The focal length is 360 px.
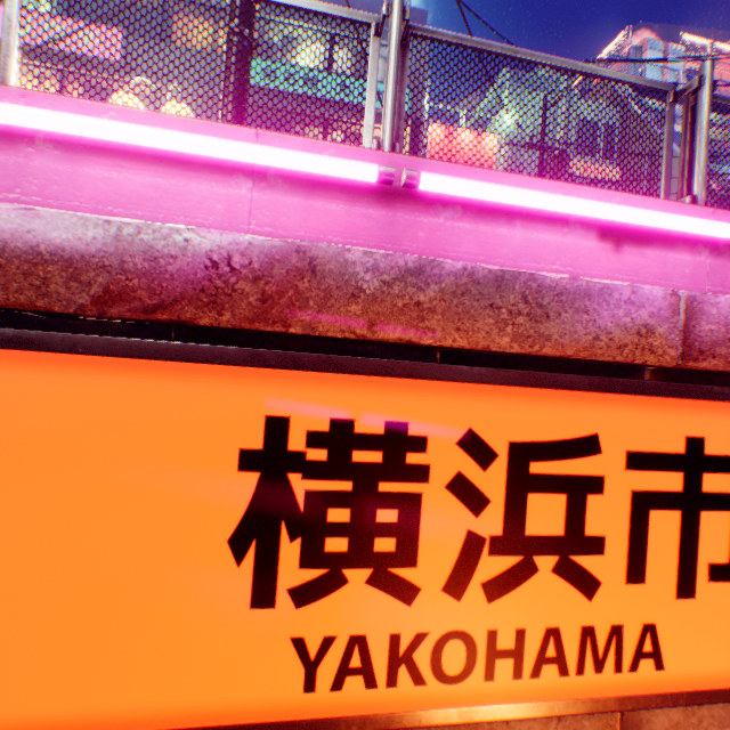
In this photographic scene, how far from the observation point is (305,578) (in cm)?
159

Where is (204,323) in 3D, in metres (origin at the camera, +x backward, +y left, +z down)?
(-1.50, 0.66, -0.17)

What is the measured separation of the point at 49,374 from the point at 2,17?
1709 cm

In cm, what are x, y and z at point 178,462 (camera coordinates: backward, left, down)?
(-151, 77, 40)

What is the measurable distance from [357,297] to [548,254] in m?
1.45

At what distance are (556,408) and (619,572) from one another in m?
0.90

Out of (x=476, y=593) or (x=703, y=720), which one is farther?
(x=703, y=720)

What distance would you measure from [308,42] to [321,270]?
53.3 ft

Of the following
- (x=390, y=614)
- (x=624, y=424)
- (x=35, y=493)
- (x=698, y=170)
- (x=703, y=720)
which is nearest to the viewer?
(x=35, y=493)

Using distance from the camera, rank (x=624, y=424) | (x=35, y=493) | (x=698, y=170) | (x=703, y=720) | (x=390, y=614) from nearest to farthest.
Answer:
(x=35, y=493) < (x=390, y=614) < (x=624, y=424) < (x=703, y=720) < (x=698, y=170)

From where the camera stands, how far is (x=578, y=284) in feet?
5.73

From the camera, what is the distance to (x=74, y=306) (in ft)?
4.60

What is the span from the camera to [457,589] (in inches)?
67.1

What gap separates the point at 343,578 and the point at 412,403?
2.74 ft

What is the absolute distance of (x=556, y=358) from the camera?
1893mm

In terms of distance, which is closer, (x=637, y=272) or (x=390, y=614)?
(x=390, y=614)

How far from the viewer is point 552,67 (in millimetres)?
2873

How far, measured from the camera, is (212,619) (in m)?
1.53

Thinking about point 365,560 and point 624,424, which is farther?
point 624,424

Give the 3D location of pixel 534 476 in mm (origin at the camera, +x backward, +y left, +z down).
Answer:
(-1769, -821, 539)

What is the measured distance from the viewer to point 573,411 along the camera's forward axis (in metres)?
1.80

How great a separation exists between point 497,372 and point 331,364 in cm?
79

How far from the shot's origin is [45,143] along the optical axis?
1.86 meters
